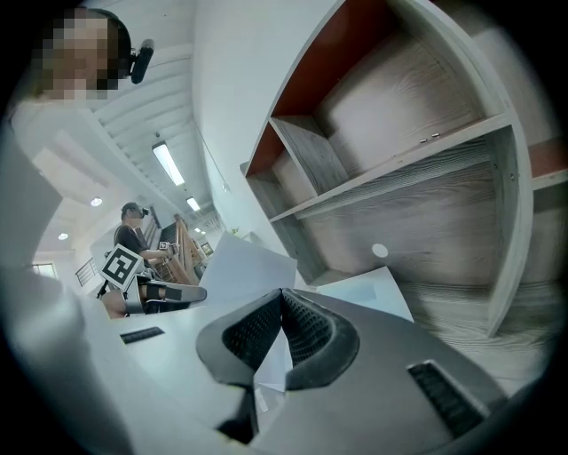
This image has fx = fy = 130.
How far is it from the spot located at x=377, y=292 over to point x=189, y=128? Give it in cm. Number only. 261.1
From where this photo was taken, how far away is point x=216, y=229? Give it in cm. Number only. 383.6
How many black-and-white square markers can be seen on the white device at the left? One
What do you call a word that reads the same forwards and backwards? A palindrome
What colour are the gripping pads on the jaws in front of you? Black
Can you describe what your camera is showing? Your gripper's dark jaws are near some white sheets in front of a wooden shelf unit, with people wearing head-mounted gear in a bright room to the left.
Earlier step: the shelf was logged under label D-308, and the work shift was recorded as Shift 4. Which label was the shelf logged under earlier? The shelf was logged under label D-308.
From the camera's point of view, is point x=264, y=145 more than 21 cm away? yes
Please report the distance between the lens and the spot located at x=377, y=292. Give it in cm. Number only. 28.2
